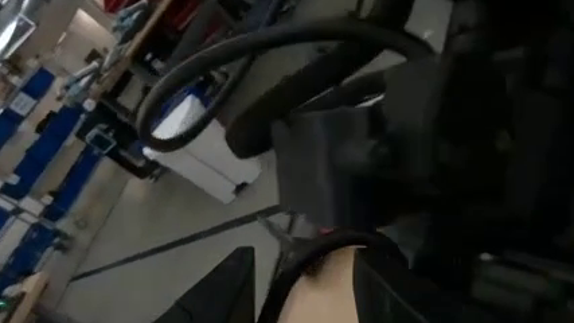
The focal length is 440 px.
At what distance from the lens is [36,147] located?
17.104 ft

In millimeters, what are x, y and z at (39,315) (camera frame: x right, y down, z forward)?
(-1394, 865, 2331)

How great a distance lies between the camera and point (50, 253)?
5119mm

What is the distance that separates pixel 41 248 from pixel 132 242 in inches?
78.90

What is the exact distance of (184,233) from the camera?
3.165 m

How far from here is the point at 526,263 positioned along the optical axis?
0.129 metres

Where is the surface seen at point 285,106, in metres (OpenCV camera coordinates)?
(-0.001, -0.016, 0.130)

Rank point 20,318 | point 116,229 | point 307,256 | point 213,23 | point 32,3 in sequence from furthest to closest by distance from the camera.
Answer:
point 32,3 → point 116,229 → point 213,23 → point 20,318 → point 307,256

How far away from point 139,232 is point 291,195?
4.086 m

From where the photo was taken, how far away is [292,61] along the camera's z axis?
12.085 feet

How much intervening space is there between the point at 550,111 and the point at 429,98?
0.059 m

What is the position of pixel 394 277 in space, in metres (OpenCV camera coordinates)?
(0.022, 0.024, 0.087)

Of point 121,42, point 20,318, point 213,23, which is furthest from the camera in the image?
point 213,23

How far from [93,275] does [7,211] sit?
1.731 m

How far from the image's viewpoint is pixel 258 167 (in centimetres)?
288.4

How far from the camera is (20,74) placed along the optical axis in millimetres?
5365

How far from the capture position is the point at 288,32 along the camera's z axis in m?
0.122

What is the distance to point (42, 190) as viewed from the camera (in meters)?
5.209

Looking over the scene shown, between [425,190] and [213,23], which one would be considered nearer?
[425,190]

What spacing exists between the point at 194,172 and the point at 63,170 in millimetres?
3376

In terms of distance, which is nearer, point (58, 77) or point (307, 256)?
point (307, 256)

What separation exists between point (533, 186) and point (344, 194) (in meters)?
0.063
